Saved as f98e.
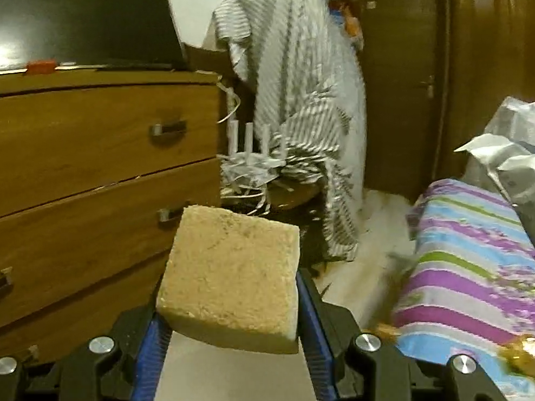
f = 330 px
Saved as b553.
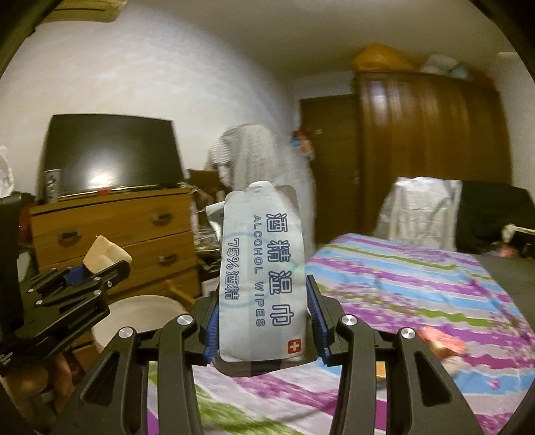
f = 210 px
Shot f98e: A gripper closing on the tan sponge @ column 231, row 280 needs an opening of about 3.8 centimetres.
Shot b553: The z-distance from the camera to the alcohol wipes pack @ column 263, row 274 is 9.7 centimetres.
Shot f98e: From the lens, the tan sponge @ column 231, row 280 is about 9.1 centimetres away.
